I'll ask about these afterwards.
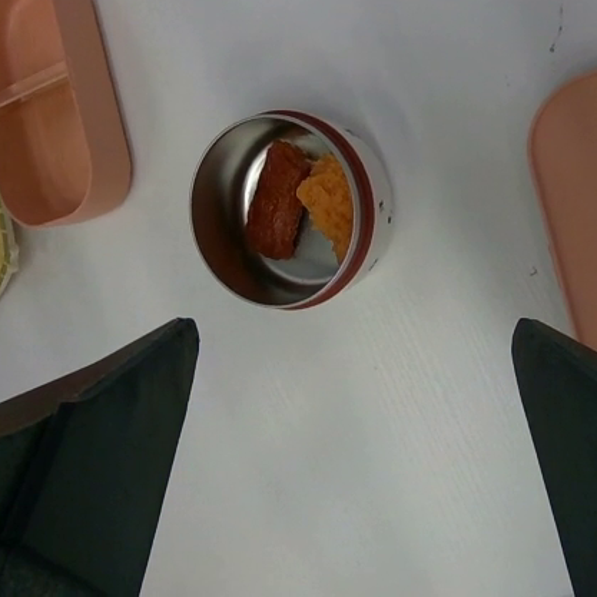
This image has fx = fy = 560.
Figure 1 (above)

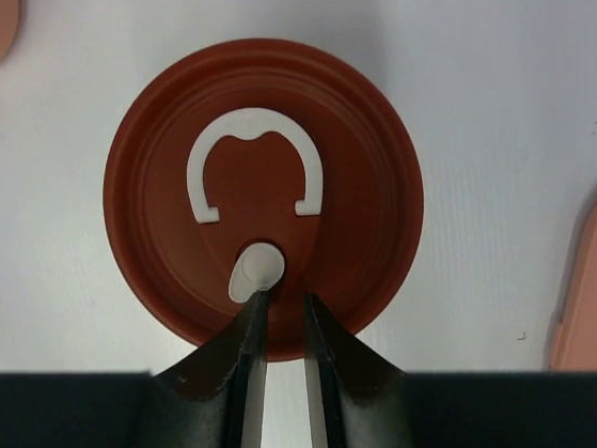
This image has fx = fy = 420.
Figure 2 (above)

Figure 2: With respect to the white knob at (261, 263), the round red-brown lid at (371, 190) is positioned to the right in the frame.
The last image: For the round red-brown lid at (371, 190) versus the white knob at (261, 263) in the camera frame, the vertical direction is up.
